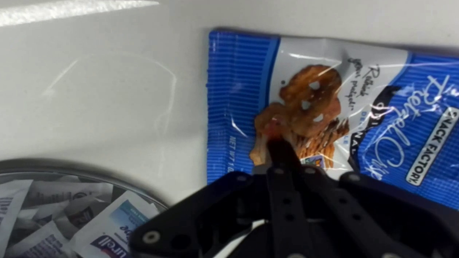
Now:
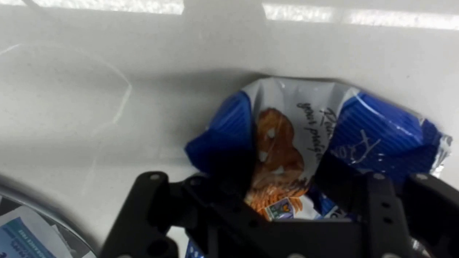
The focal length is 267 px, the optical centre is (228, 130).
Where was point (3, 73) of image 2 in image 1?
[104, 90]
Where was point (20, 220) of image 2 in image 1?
[128, 202]
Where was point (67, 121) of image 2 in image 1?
[152, 121]
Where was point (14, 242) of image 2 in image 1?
[130, 217]
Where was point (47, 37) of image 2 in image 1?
[134, 57]
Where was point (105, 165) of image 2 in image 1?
[184, 152]
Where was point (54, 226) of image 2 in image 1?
[152, 203]
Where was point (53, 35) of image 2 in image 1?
[138, 55]
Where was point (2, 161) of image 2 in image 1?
[107, 158]
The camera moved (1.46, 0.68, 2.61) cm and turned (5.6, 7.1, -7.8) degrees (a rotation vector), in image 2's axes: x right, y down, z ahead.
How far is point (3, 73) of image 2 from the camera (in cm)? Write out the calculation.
In image 1: (104, 90)
Lens distortion: small
Without the rotation = (104, 90) rotated by (-5.6, -7.1, 7.8) degrees = (69, 95)
Shift in x = 69 − 3 = 66 px
Pixels from centre = 69 − 228 = -159 px
Depth = (focal length × move right − pixels from centre × move ahead) / shift = (267 × 1.46 − (-159) × 2.61) / 66 = (389.82 − (-414.99)) / 66 = 804.81 / 66 = 12.2 cm
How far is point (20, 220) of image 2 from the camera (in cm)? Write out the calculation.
In image 1: (128, 202)
Lens distortion: small
Without the rotation = (128, 202) rotated by (-5.6, -7.1, 7.8) degrees = (73, 218)
Shift in x = 73 − 20 = 53 px
Pixels from centre = 73 − 228 = -155 px
Depth = (focal length × move right − pixels from centre × move ahead) / shift = (267 × 1.46 − (-155) × 2.61) / 53 = (389.82 − (-404.55)) / 53 = 794.37 / 53 = 15.0 cm
